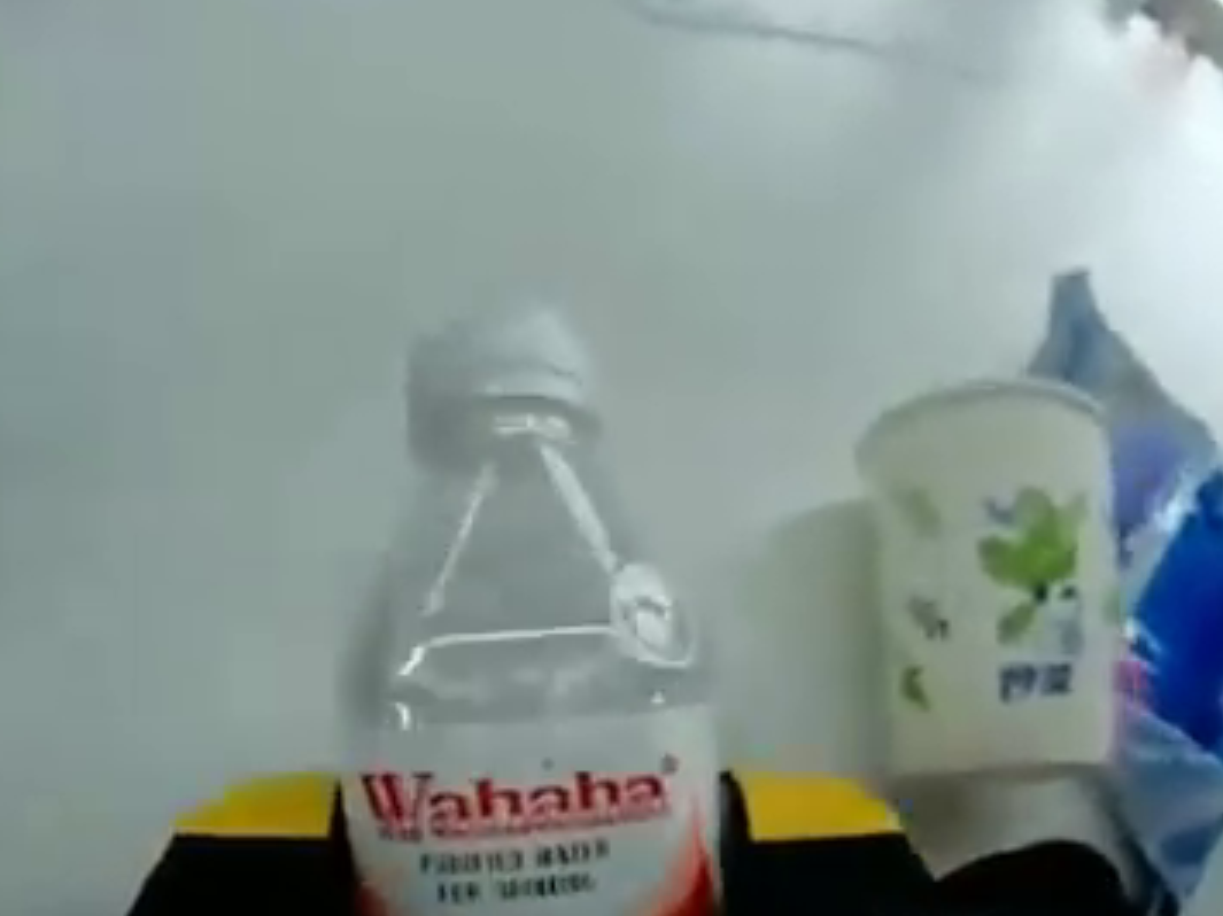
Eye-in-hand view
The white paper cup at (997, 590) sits 12.2 cm from the camera.
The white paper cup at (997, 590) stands 6.6 cm high.
